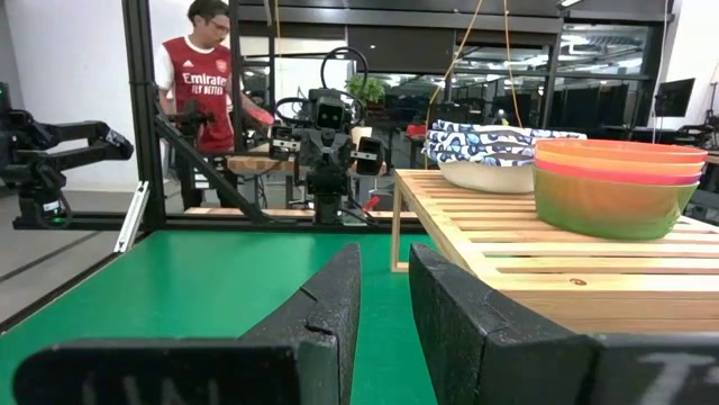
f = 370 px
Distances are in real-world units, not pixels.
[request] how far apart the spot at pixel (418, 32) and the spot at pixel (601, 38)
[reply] Roughly 168.8 cm in a straight line.
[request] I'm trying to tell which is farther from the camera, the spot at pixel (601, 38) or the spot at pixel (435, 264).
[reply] That would be the spot at pixel (601, 38).
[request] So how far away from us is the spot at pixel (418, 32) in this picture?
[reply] Looks like 303.9 cm.
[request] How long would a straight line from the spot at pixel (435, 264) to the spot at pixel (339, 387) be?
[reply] About 3.9 cm apart.
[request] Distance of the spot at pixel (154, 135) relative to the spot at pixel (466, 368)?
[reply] About 84.6 cm apart.
